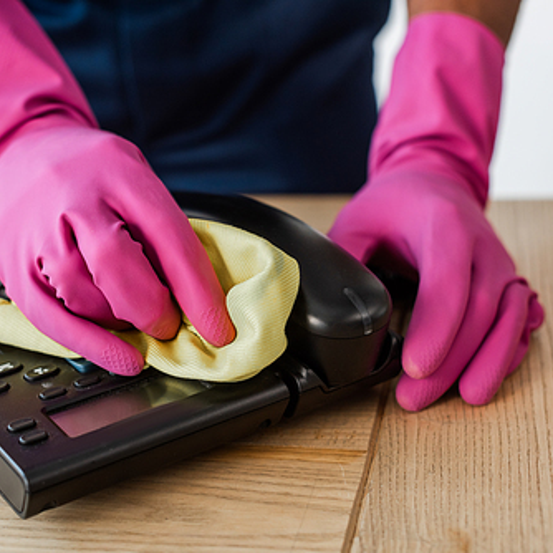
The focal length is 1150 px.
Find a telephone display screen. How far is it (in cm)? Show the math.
Position in the image: (123, 404)
Edge pixels: (57, 424), (207, 384)
Size in the image = sqrt((207 - 57)^2 + (424 - 384)^2) = 155 px
Real size: about 6.5 cm
Distance = focal length * real size / size in the image = 1150 * 6.5 / 155 = 48.2 cm
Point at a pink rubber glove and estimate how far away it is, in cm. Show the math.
Position in the image: (442, 212)
Edge pixels: (429, 14), (469, 401)
Size in the image = sqrt((469 - 429)^2 + (401 - 14)^2) = 389 px
Real size: about 20.4 cm
Distance = focal length * real size / size in the image = 1150 * 20.4 / 389 = 60.3 cm
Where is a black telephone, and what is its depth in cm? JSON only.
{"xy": [144, 411], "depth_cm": 47.2}
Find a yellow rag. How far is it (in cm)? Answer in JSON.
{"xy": [189, 351], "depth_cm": 49.3}
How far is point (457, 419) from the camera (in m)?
0.509
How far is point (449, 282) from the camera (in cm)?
53.6
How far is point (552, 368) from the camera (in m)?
0.546
